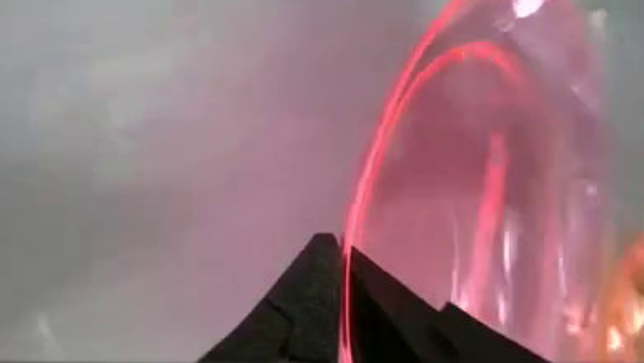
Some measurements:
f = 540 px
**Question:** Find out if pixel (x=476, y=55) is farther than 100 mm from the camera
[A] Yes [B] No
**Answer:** A

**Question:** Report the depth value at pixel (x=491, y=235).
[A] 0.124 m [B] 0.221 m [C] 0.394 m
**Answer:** B

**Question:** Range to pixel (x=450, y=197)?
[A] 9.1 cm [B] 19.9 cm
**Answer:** B

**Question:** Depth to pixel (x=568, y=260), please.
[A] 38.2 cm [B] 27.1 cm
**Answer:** B

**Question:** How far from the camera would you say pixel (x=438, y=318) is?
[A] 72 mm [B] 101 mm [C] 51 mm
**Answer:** A

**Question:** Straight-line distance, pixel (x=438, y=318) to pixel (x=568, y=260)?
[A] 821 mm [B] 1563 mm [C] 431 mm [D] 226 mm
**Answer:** D

